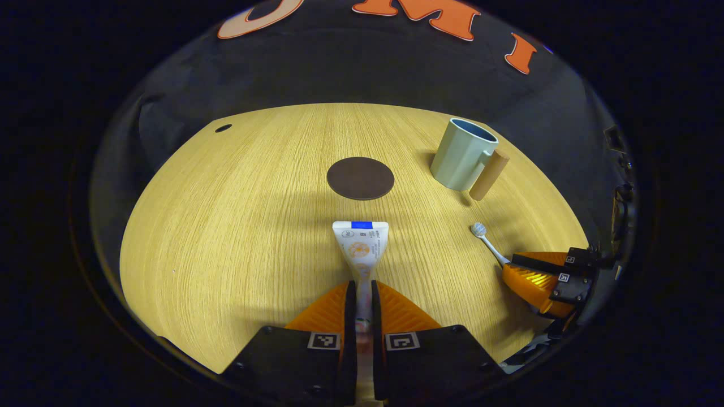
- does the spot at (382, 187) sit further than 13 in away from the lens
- no
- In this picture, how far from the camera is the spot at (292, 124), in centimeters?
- around 35.2 cm
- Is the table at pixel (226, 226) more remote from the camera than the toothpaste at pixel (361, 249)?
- yes
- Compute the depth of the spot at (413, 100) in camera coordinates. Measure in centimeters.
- around 50.6 cm
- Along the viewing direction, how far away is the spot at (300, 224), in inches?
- around 7.2 in
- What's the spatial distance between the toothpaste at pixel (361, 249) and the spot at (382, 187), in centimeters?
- around 12.1 cm
